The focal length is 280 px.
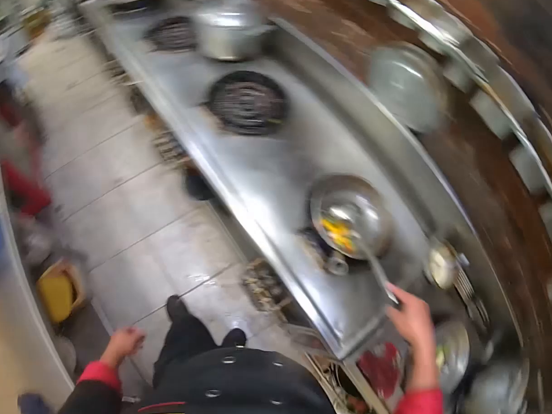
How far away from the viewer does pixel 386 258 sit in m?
0.89

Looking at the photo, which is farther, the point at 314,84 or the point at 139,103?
the point at 139,103

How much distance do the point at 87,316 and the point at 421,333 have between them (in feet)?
4.38

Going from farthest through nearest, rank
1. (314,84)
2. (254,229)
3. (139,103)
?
(139,103) → (314,84) → (254,229)

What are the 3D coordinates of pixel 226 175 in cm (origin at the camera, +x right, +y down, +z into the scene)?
(-16.4, -10.5, 91.6)

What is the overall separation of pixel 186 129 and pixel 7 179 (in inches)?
42.01

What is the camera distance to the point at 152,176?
5.679ft

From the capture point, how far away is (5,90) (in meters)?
0.99

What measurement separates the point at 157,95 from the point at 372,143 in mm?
881

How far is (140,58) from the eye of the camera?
1.06 m

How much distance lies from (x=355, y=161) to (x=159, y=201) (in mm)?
1172

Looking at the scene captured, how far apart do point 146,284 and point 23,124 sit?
4.386 ft

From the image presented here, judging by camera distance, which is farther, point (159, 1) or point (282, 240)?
point (159, 1)

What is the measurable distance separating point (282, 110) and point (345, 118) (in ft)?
0.87

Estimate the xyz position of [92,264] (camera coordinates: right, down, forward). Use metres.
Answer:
(-1.009, 0.321, 1.289)

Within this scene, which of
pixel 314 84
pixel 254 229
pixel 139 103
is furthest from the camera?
pixel 139 103

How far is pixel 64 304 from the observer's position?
0.91m

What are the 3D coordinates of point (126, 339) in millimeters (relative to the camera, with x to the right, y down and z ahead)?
(-357, 329, 562)

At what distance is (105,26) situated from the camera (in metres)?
1.14

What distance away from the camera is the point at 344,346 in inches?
30.05

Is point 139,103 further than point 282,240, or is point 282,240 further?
point 139,103

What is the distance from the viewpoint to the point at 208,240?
1600 mm

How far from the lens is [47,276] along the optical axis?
91.7 centimetres
